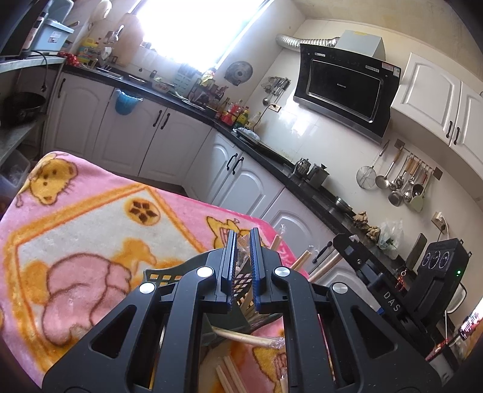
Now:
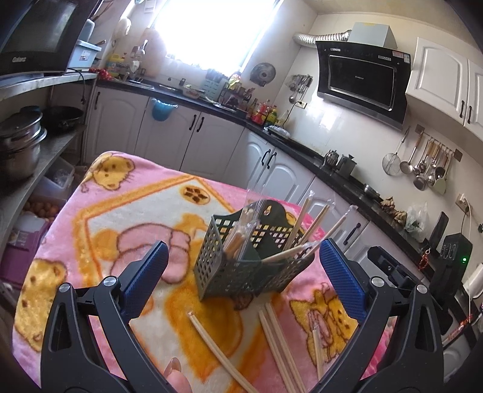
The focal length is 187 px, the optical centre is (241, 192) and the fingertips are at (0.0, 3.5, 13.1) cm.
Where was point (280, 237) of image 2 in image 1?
[241, 283]
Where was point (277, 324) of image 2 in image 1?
[239, 378]
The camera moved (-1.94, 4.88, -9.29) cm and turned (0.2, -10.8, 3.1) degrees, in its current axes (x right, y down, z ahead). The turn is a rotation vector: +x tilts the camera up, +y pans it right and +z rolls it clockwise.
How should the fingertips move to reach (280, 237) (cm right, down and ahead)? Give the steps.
Same point in image 1: (241, 283)
Lens distortion: too large to triangulate
Depth ≈ 34.1 cm
Right of the camera ≈ 7.5 cm
Down from the camera ≈ 8.4 cm
From the fingertips = (right, down, depth) − fingertips = (7.5, 8.4, 34.1) − (0.0, 3.5, 13.1) = (7.5, 4.9, 21.0) cm
Is that point where the fingertips would close? no
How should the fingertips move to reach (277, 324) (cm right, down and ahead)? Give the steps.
Same point in image 1: (239, 378)
Lens distortion: too large to triangulate
Depth ≈ 25.8 cm
Right of the camera ≈ 6.3 cm
Down from the camera ≈ 22.6 cm
From the fingertips = (right, down, depth) − fingertips = (6.3, 22.6, 25.8) − (0.0, 3.5, 13.1) = (6.3, 19.1, 12.7) cm
Is that point where the fingertips would close? no
